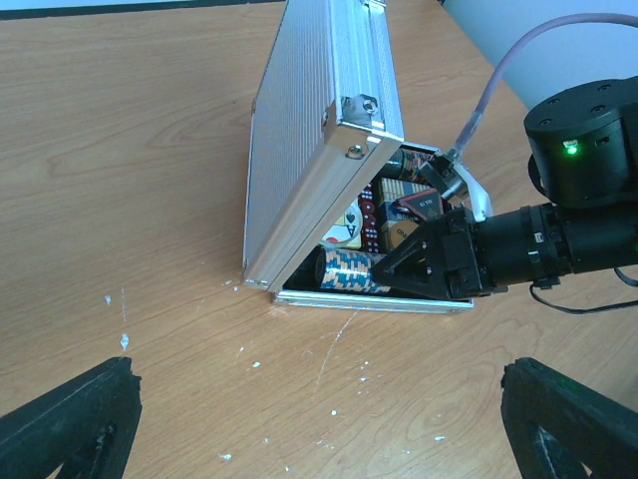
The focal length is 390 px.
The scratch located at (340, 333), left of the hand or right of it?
right
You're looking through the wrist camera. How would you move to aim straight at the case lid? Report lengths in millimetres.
right 2 mm / up 50 mm
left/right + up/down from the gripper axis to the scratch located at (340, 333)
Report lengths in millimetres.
right 19 mm / down 166 mm
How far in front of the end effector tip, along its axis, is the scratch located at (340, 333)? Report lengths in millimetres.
approximately 231 mm
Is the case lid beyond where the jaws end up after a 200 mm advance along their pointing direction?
no
